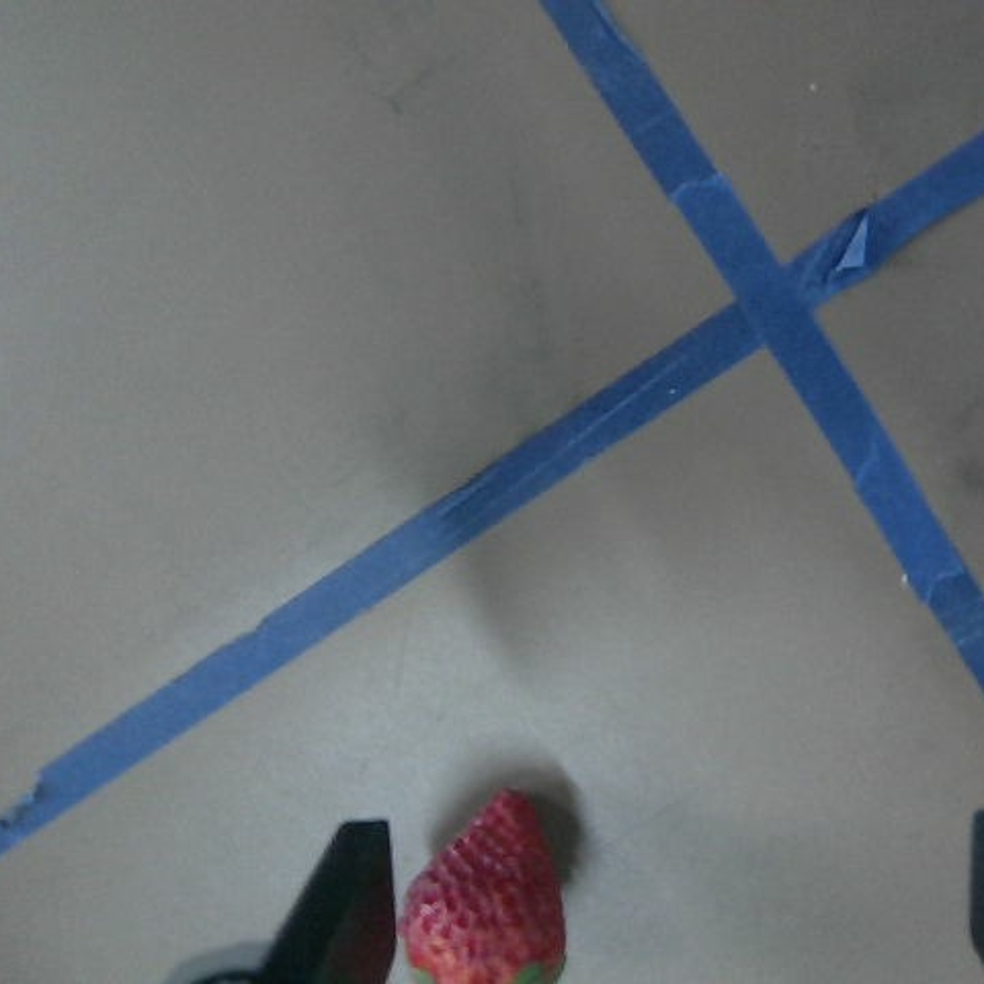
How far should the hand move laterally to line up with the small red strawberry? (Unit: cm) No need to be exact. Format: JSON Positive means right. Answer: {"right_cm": -3}
